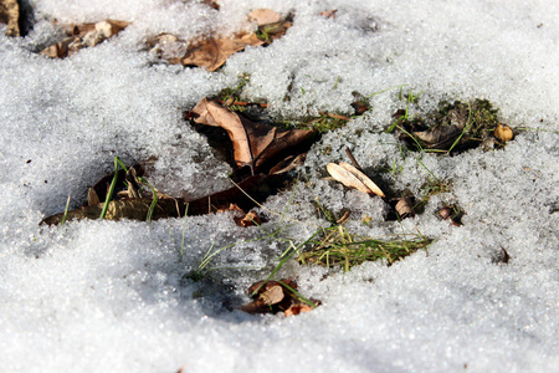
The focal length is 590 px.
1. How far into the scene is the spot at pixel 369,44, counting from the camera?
49.6 cm.
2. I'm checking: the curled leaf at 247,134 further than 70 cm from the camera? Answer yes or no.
No.
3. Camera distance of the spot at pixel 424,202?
40.2 cm.
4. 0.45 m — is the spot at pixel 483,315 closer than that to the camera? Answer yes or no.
Yes.
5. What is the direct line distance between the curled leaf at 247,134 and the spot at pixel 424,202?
13.1 cm.
